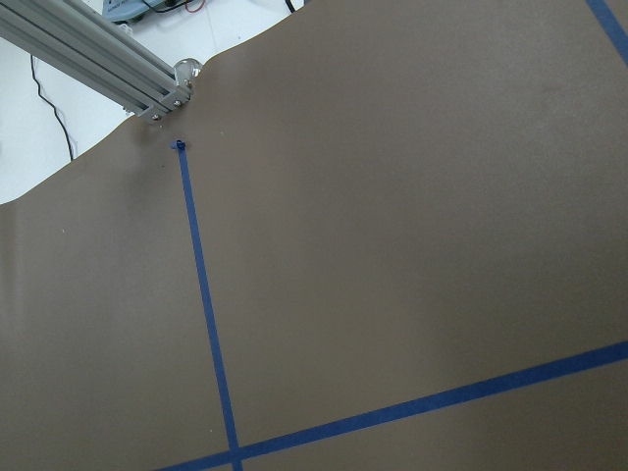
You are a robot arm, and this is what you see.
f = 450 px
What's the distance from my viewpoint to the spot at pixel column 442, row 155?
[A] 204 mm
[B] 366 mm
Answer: B
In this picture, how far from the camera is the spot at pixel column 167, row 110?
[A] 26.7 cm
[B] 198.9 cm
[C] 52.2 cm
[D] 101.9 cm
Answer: C
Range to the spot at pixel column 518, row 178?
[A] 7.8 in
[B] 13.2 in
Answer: B
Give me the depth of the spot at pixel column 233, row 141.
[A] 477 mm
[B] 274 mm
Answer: A
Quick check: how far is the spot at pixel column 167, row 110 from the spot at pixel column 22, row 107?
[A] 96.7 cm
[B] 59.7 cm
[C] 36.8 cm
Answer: B
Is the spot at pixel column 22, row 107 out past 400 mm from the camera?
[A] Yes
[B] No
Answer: A
